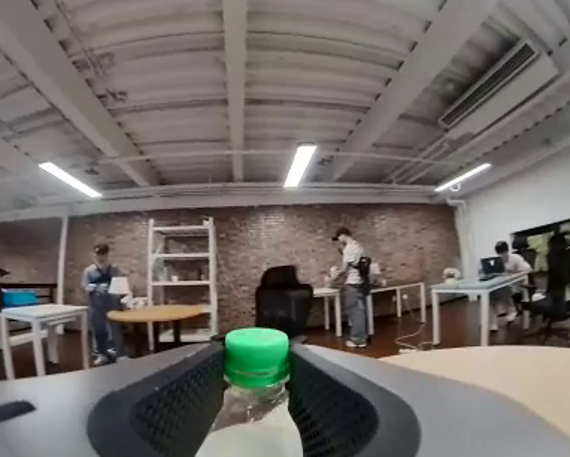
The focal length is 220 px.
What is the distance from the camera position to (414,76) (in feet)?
6.21

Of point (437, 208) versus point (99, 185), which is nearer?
point (99, 185)

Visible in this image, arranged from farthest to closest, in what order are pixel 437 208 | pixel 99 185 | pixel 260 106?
pixel 437 208, pixel 99 185, pixel 260 106

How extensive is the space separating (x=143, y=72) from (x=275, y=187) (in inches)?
109.59

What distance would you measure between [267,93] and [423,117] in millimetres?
2267

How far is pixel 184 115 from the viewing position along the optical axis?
2.41m

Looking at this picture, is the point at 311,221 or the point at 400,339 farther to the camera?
the point at 311,221

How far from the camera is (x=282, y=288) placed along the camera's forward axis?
1.69 m

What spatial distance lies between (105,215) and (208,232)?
225.7 cm

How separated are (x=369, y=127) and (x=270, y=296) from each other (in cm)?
249.5

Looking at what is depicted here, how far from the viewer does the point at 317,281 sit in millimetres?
4254

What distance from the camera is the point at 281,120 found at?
2798mm

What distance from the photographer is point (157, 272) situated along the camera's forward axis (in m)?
3.50

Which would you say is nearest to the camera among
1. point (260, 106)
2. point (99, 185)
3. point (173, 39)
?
point (173, 39)

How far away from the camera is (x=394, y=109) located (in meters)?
2.30

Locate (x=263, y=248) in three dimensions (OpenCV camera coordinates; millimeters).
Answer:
(-402, 380, 4176)

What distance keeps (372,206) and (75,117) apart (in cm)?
521.1

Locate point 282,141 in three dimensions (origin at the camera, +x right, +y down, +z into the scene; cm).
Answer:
(-1.8, -132.3, 328.8)

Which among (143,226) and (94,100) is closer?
(94,100)

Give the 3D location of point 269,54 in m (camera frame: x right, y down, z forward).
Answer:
(-0.108, -1.618, 1.789)

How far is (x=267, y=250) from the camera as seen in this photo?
13.731 ft

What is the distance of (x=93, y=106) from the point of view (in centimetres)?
169.9

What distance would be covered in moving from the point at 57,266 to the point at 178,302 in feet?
9.02
